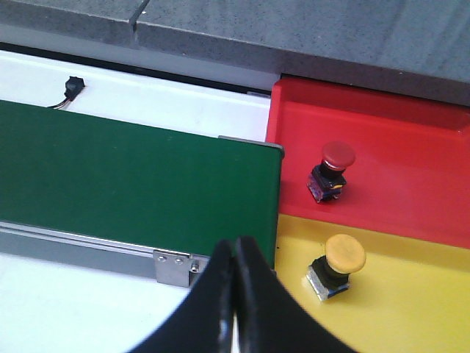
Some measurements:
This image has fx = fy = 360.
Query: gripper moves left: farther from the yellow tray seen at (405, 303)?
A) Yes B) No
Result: A
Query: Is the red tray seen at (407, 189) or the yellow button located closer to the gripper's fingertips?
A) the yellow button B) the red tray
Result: A
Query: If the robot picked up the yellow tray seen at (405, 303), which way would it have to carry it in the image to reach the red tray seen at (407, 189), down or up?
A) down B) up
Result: B
